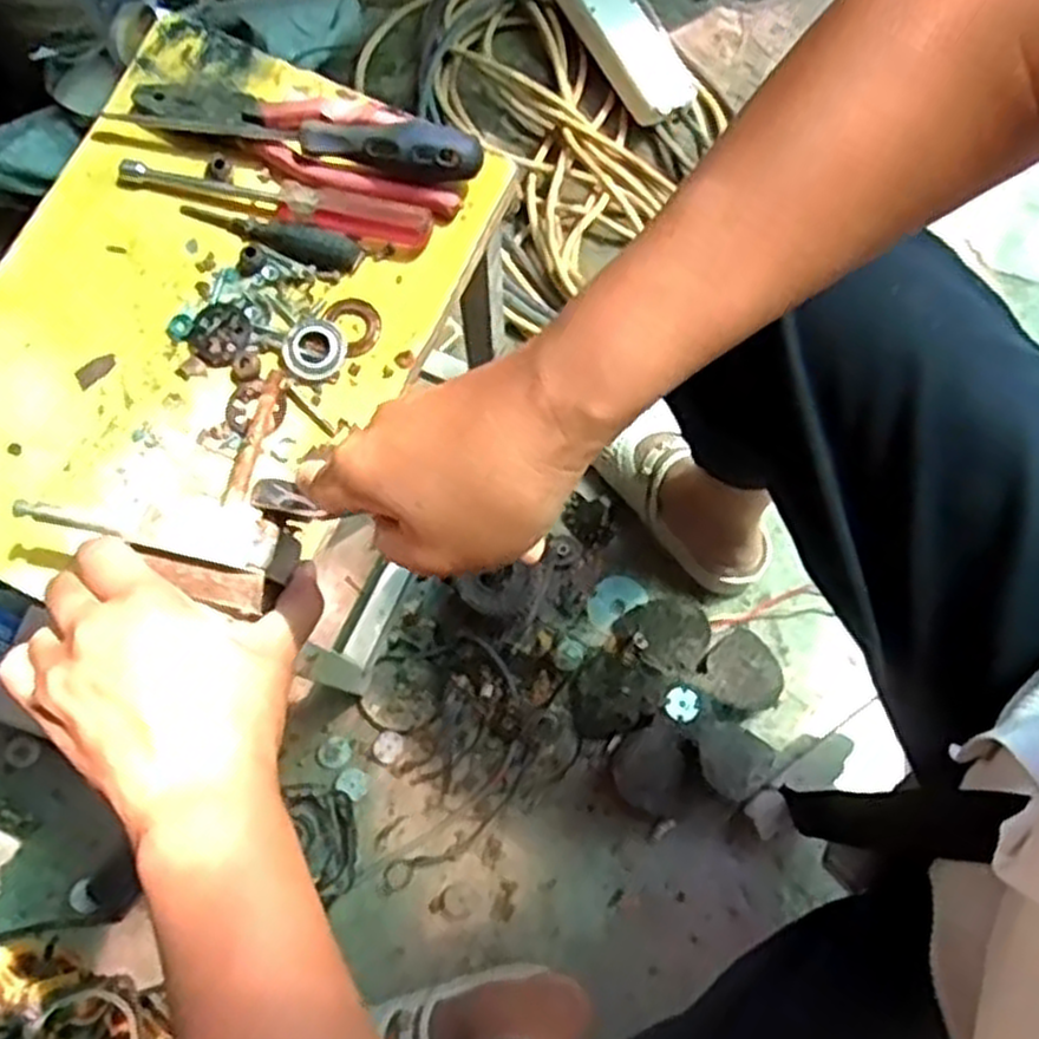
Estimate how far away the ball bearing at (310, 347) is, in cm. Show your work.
Edge pixels: (281, 351), (347, 351)
Actual size across the line of sight ≈ 3.6 cm
Size in the image = 347 - 281 = 66 px
Focal length ≈ 930 px
Depth = focal length × actual size / size in the image = 930 × 3.6 / 66 = 50.7 cm
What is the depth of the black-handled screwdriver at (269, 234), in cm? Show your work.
Edge pixels: (184, 208), (356, 265)
Actual size across the line of sight ≈ 10.1 cm
Size in the image = √((356 - 184)² + (265 - 208)²) = 181 px
Depth = focal length × actual size / size in the image = 930 × 10.1 / 181 = 51.9 cm
